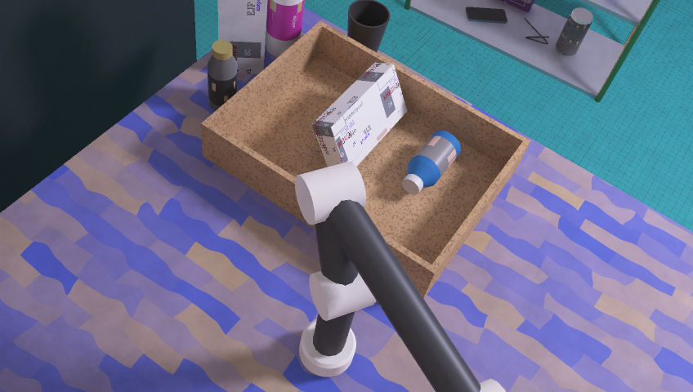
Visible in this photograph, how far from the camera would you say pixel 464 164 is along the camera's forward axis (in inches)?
47.01

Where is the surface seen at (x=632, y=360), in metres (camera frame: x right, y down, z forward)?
(0.397, 0.228, 1.030)

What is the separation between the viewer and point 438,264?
39.02 inches

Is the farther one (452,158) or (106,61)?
(106,61)

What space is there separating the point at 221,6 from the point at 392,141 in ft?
1.115

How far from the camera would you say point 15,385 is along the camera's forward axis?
2.952 ft

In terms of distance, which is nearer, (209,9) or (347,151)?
(347,151)

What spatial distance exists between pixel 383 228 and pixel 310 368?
0.825ft

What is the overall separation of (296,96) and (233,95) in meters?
0.111

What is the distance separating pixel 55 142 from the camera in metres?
1.443

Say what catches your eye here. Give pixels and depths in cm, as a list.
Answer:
- box [360,116]: 112.6 cm
- cup [368,17]: 127.7 cm
- bottle [431,162]: 112.0 cm

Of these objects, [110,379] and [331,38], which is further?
[331,38]

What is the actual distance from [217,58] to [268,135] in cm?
14.5

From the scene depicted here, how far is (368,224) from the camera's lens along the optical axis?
769 millimetres

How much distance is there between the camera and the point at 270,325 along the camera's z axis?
989 millimetres

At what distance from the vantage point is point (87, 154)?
111.2 centimetres

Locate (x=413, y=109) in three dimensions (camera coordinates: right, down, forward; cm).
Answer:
(11.2, -14.5, 123.6)

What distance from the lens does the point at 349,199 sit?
77.0 centimetres
